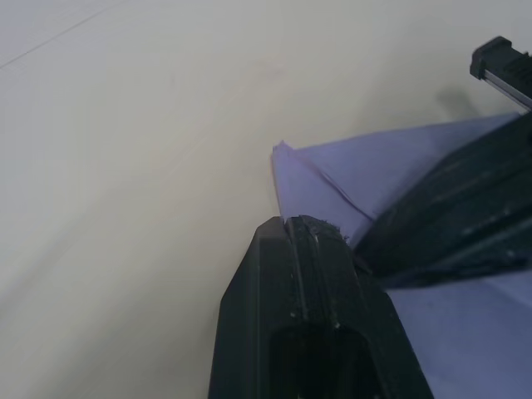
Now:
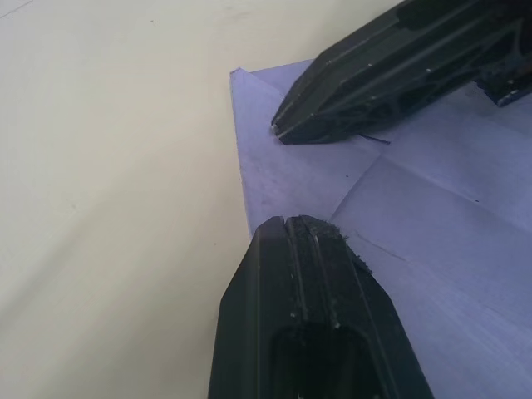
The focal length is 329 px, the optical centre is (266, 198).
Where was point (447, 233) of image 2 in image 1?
out of view
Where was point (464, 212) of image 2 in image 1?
out of view
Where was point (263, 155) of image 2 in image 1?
hidden
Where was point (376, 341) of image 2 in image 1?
on the gripper
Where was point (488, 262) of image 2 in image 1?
out of view
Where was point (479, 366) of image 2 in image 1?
out of view
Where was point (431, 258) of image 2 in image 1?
out of view
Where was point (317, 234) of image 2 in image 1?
on the gripper
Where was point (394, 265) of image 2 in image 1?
out of view
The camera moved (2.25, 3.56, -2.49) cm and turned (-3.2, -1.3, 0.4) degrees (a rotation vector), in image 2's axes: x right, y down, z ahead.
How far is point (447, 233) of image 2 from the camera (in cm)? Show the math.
In image 1: out of view, so can't triangulate
Estimated depth ≈ 9.2 cm
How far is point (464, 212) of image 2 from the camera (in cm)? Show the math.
In image 1: out of view, so can't triangulate
Estimated depth ≈ 9.4 cm
